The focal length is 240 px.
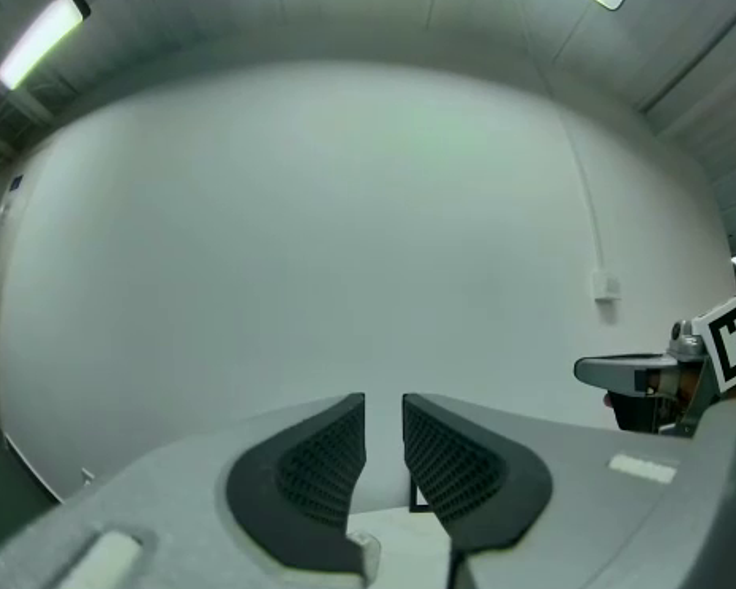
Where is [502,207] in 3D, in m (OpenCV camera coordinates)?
(0.384, -0.250, 0.600)

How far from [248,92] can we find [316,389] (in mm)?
1026

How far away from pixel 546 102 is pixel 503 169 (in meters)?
0.54

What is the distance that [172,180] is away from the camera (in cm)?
62.3

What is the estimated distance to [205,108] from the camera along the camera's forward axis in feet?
2.19

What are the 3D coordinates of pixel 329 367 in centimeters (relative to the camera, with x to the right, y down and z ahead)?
(-9.1, 16.9, 54.4)

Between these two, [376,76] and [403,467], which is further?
[376,76]

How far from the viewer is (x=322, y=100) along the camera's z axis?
661 mm

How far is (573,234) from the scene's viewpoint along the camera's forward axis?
58.6 cm

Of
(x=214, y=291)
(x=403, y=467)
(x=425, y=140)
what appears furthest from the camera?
(x=425, y=140)

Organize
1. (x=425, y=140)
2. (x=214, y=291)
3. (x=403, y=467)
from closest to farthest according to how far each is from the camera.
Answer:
(x=403, y=467)
(x=214, y=291)
(x=425, y=140)

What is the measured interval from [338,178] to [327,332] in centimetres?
41.1

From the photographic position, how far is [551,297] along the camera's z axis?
1.836ft

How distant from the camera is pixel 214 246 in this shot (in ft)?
1.93

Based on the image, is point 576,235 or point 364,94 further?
point 364,94

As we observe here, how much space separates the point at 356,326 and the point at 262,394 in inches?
11.03

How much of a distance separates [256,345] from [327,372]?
185mm

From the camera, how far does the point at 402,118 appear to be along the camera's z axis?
25.46 inches

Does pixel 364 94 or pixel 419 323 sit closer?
pixel 419 323

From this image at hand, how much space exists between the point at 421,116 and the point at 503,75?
544 mm

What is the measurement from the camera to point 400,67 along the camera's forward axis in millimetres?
689

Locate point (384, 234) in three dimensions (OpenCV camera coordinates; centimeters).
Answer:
(4.1, -15.3, 59.0)

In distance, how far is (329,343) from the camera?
552 mm
